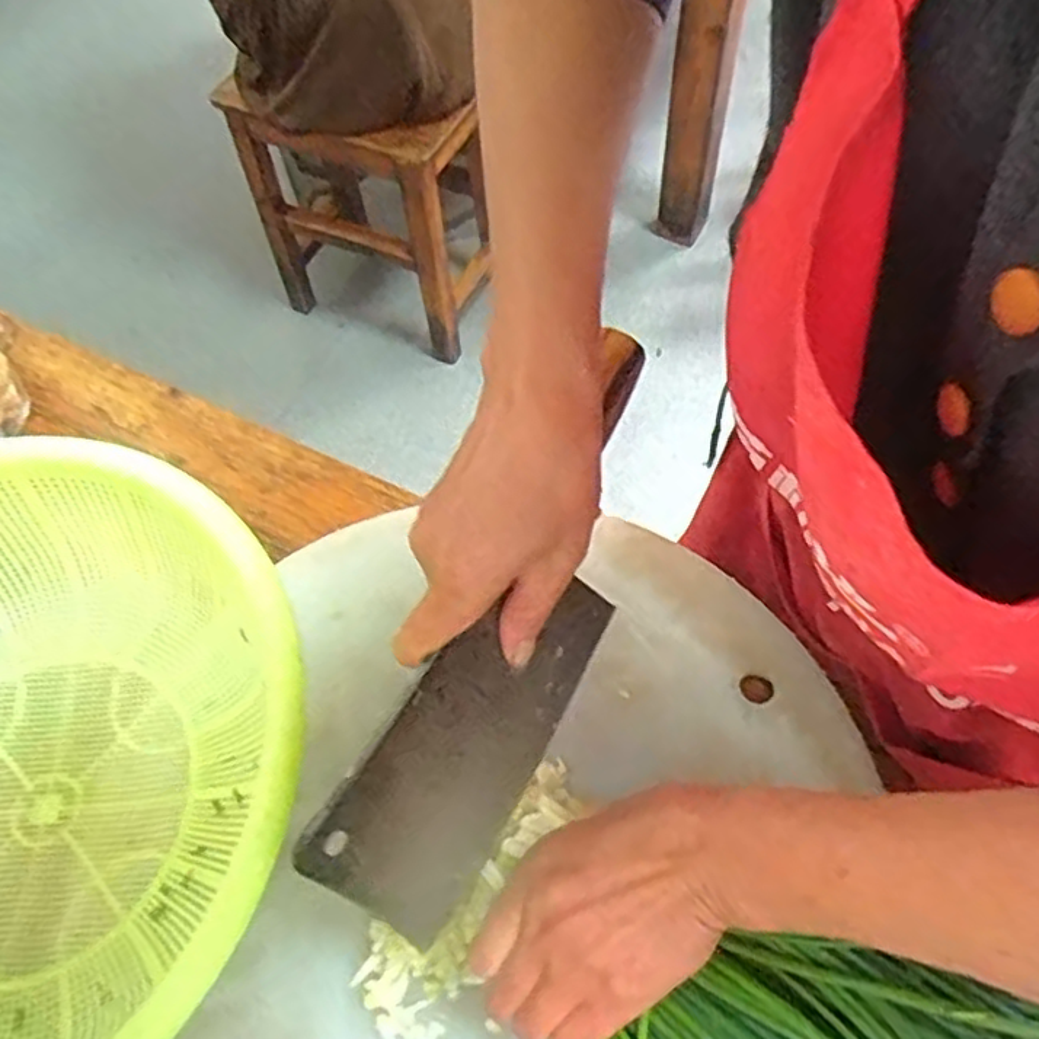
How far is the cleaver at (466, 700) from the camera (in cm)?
37.7
